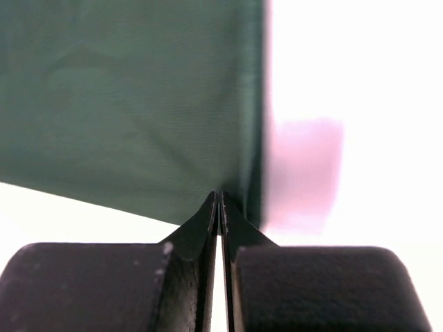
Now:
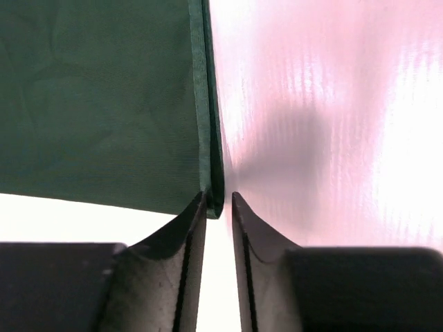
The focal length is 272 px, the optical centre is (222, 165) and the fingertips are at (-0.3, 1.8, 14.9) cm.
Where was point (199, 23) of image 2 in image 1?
[255, 16]
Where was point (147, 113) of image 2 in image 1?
[180, 115]
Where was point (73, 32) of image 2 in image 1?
[103, 16]
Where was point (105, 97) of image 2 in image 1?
[134, 93]
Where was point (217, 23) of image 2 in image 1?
[275, 19]
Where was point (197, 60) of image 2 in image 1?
[248, 60]
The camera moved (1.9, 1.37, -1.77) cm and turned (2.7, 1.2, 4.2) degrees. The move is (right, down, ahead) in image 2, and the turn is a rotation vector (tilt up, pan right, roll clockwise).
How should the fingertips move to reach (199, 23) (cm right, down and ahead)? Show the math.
Same point in image 1: (255, 16)
Lens distortion: small
Without the rotation = (255, 16) rotated by (-2.7, -1.2, -4.2) degrees = (238, 31)
Parallax in x = 238 − 199 = 39 px
Pixels from centre = 238 − 222 = 16 px
Depth = (focal length × move right − pixels from centre × move ahead) ÷ parallax = (272 × 1.9 − 16 × (-1.77)) ÷ 39 = (516.8 − (-28.32)) ÷ 39 = 545.12 ÷ 39 = 14.0 cm
Right of the camera = (x − centre x) × depth ÷ focal length = (199 − 222) × 14.0 ÷ 272 = -1.2 cm
Down from the camera = (y − centre y) × depth ÷ focal length = (23 − 165) × 14.0 ÷ 272 = -7.3 cm
From the fingertips = (right, down, depth) − fingertips = (-1.2, -7.3, 14.0) − (-0.3, 1.8, 14.9) = (-0.9, -9.1, -0.9) cm
Would closing now pinch that exact spot? no
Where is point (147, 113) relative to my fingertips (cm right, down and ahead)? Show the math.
Same point in image 1: (180, 115)
Lens distortion: small
Without the rotation = (180, 115) rotated by (-2.7, -1.2, -4.2) degrees = (171, 131)
Parallax in x = 171 − 147 = 24 px
Pixels from centre = 171 − 222 = -51 px
Depth = (focal length × move right − pixels from centre × move ahead) ÷ parallax = (272 × 1.9 − (-51) × (-1.77)) ÷ 24 = (516.8 − 90.27) ÷ 24 = 426.53 ÷ 24 = 17.8 cm
Right of the camera = (x − centre x) × depth ÷ focal length = (147 − 222) × 17.8 ÷ 272 = -4.9 cm
Down from the camera = (y − centre y) × depth ÷ focal length = (113 − 165) × 17.8 ÷ 272 = -3.4 cm
From the fingertips = (right, down, depth) − fingertips = (-4.9, -3.4, 17.8) − (-0.3, 1.8, 14.9) = (-4.6, -5.2, 2.9) cm
Would closing now pinch that exact spot? no
